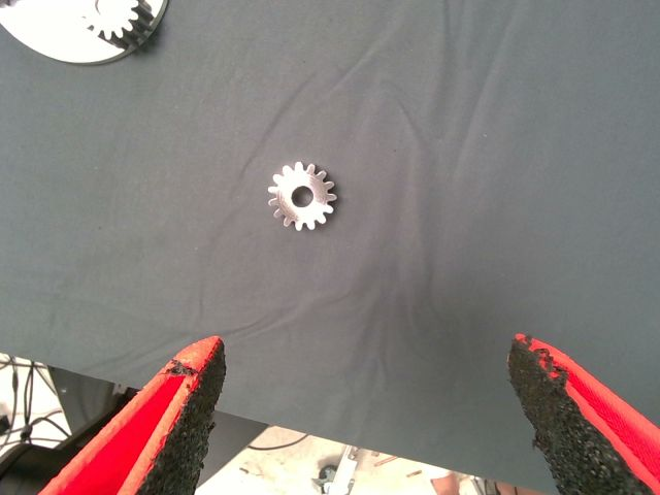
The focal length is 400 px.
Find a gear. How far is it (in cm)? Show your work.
Position in the image: (296, 179)
Endpoints: (276, 185), (333, 209)
Span in the image = √((333 - 276)² + (209 - 185)²) = 62 px
True span ≈ 4.6 cm
Distance = focal length · true span / span in the image = 400 · 4.6 / 62 = 29.7 cm
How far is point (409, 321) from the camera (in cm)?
34.5
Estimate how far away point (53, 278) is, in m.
0.328
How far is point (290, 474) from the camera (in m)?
1.464
